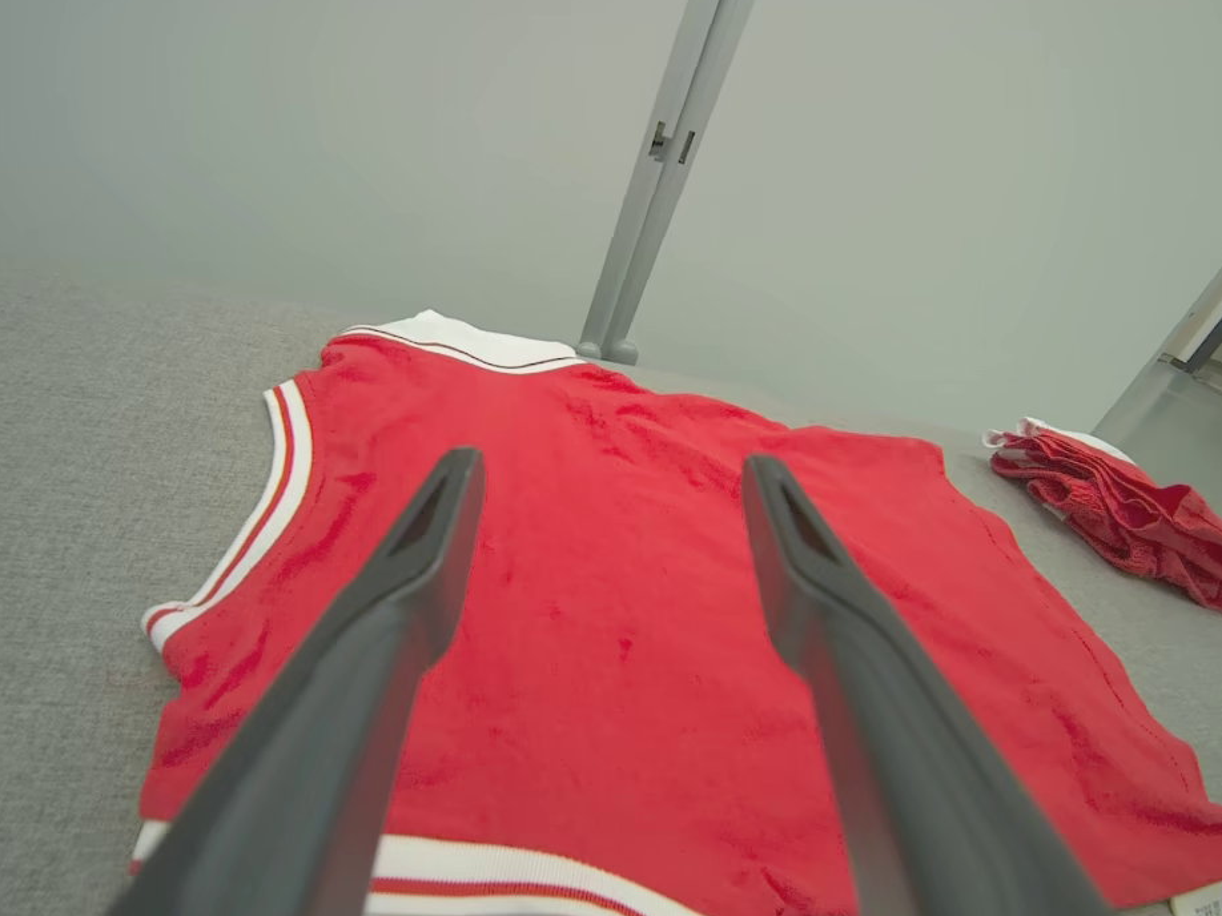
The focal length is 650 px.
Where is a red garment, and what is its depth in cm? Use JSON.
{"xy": [1152, 525], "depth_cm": 40.2}
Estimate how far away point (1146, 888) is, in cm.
22.0
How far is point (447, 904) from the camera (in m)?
0.154
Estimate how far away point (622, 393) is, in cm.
39.3
